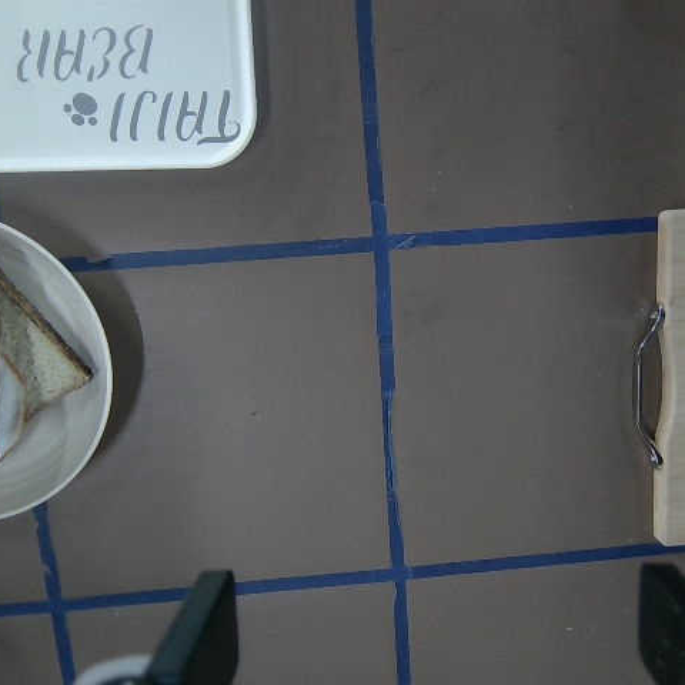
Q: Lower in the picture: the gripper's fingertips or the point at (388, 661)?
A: In the picture, the point at (388, 661) appears lower than the gripper's fingertips.
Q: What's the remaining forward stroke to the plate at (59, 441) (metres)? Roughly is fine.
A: Estimated 0.27 metres.
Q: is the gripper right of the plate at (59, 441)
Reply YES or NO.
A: YES
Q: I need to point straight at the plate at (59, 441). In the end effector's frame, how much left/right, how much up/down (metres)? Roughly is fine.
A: The gripper should go 0.23 metres left and 0.04 metres down.
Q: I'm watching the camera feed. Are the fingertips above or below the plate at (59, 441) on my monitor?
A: The fingertips appear below the plate at (59, 441) in the shot.
